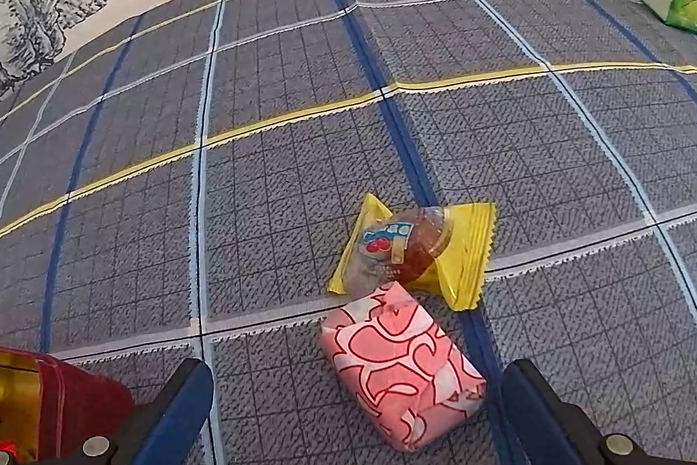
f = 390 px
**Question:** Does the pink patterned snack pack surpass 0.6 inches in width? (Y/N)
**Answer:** Y

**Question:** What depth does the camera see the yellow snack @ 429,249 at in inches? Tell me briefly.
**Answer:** 5.0 inches, roughly.

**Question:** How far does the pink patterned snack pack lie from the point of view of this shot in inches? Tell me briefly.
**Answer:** Around 4.3 inches.

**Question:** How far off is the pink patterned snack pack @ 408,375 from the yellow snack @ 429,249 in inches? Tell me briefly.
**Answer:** ~1.7 inches

